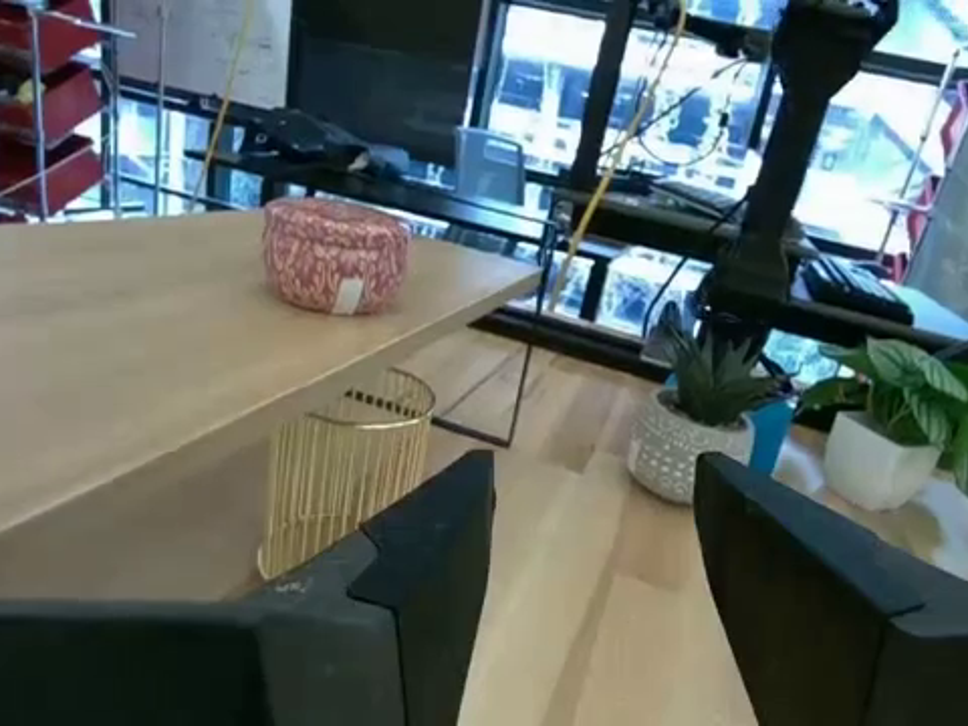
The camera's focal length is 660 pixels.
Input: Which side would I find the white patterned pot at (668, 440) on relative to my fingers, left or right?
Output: right
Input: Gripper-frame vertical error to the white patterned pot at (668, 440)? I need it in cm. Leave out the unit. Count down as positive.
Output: 15.9
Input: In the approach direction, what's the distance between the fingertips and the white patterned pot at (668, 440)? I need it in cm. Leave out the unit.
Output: 33.9
